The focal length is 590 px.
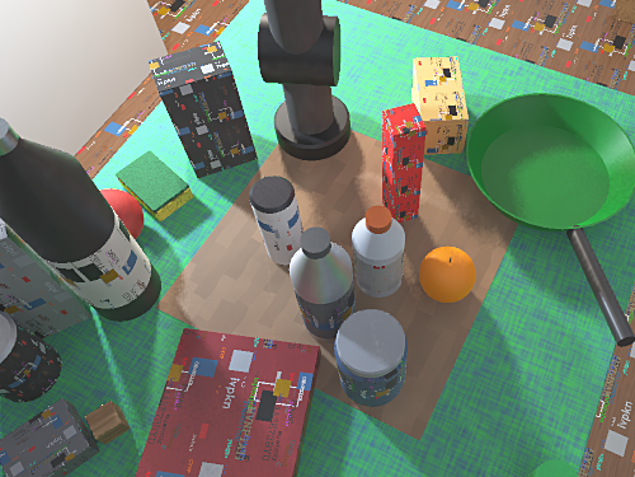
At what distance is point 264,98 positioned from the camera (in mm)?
966

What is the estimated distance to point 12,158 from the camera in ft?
1.83

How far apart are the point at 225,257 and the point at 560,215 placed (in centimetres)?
46.5

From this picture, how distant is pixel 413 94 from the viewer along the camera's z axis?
914 mm

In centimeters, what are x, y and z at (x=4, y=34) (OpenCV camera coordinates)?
(-74.2, -48.6, 153.7)

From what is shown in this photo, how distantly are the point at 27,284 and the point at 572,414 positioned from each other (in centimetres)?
63.4

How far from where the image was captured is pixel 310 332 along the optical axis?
2.420 feet

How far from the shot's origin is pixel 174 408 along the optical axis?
69.4cm

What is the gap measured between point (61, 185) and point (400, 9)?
1783 mm

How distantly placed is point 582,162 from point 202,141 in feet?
1.79

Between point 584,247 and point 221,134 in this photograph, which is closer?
point 584,247

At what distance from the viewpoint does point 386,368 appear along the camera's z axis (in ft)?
1.96

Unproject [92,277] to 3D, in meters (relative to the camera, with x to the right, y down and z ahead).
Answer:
(-0.245, 0.044, 0.687)

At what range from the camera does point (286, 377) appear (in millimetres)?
699

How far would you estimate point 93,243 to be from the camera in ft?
2.13
